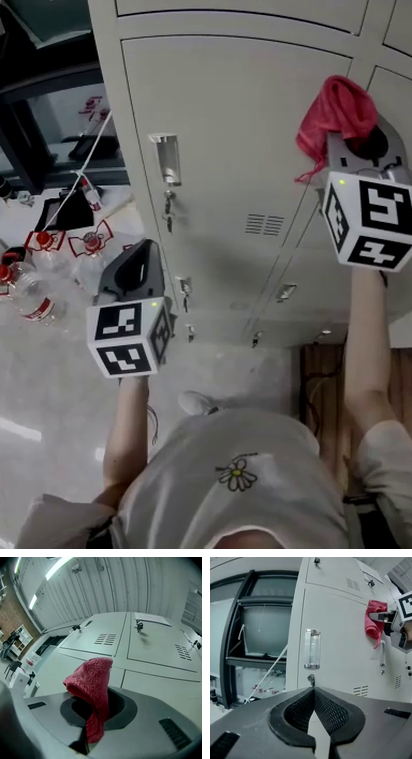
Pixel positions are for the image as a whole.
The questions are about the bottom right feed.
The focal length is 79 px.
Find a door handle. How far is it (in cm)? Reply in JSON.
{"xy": [311, 649], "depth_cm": 20.9}
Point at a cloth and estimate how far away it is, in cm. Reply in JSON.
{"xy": [373, 622], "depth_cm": 23.1}
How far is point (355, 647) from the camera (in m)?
0.23
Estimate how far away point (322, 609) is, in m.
0.23
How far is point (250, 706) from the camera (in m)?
0.05
